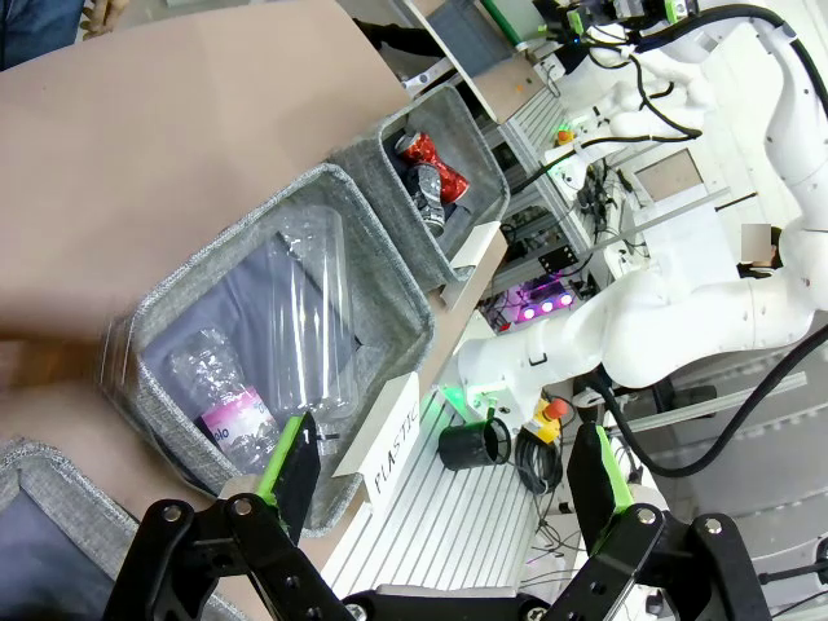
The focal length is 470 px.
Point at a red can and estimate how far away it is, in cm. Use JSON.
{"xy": [418, 149], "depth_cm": 60.7}
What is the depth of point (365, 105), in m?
0.73
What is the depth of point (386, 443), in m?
0.43
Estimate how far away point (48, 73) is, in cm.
34.7
